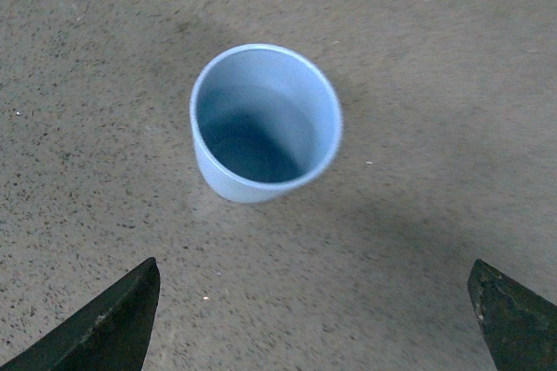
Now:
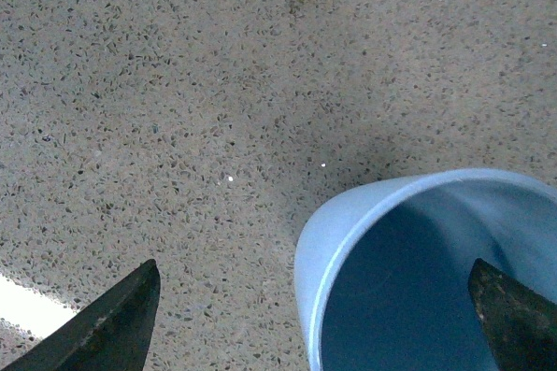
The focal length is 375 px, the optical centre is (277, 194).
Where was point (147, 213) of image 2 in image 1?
[95, 155]
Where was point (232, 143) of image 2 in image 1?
[150, 107]
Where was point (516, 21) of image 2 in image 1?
[315, 29]
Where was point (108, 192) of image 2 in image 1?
[67, 144]
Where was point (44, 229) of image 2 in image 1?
[20, 173]
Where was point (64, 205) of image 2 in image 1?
[35, 155]
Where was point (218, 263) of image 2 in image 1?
[149, 183]
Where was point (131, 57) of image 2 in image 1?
[76, 61]
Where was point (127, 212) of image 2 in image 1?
[81, 156]
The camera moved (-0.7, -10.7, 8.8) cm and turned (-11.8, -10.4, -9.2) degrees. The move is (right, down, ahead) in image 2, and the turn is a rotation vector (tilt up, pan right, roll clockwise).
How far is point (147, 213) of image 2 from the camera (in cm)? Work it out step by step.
In image 1: (95, 155)
Lens distortion: small
Corrected for the turn = (95, 155) rotated by (11.8, 10.4, 9.2) degrees = (181, 56)
Disparity in y = 56 - 213 = -157 px
Pixels from centre = 56 - 194 = -138 px
Depth = (focal length * move down - pixels from centre * move ahead) / disparity = (375 * (-10.7) - (-138) * 8.8) / (-157) = (-4012.5 - (-1214.4)) / (-157) = -2798.1 / (-157) = 17.8 cm
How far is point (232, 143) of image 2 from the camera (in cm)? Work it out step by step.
In image 1: (150, 107)
Lens distortion: small
Corrected for the turn = (150, 107) rotated by (11.8, 10.4, 9.2) degrees = (238, 11)
Disparity in y = 11 - 143 = -132 px
Pixels from centre = 11 - 194 = -183 px
Depth = (focal length * move down - pixels from centre * move ahead) / disparity = (375 * (-10.7) - (-183) * 8.8) / (-132) = (-4012.5 - (-1610.4)) / (-132) = -2402.1 / (-132) = 18.2 cm
